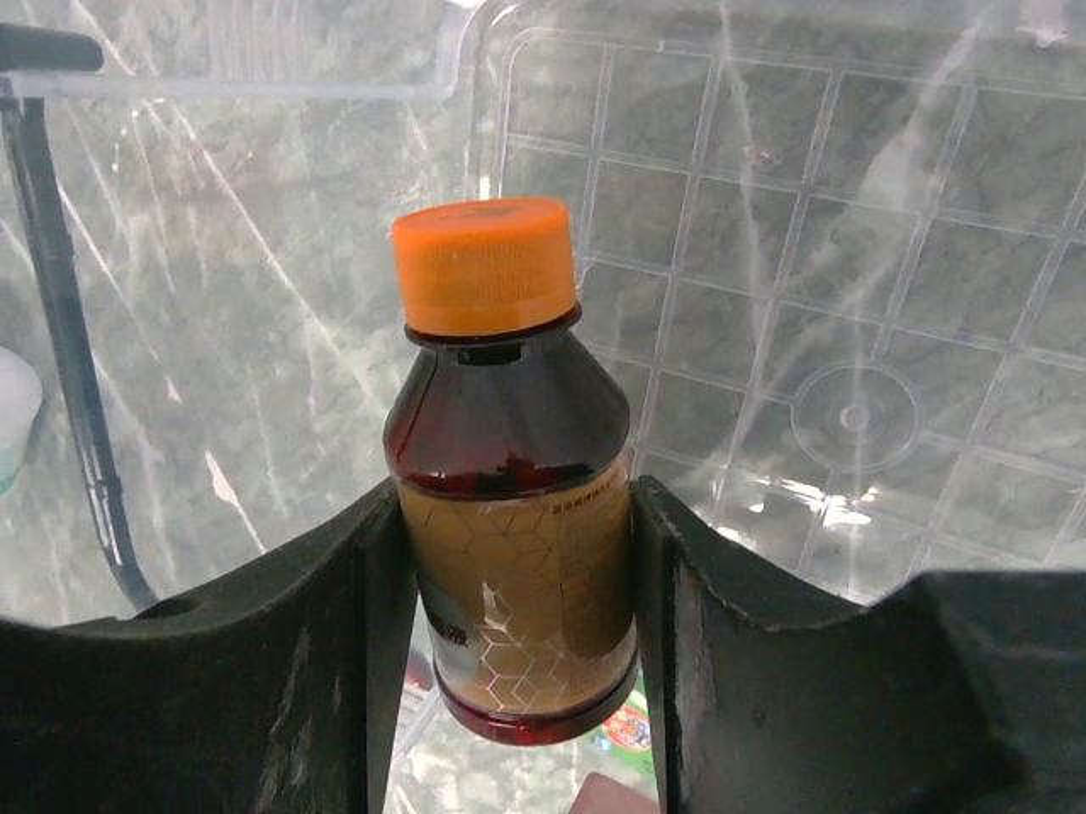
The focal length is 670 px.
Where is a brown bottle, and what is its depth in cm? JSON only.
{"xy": [506, 428], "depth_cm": 10.3}
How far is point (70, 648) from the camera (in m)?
0.042
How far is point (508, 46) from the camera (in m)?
0.143
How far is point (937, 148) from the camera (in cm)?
11.9
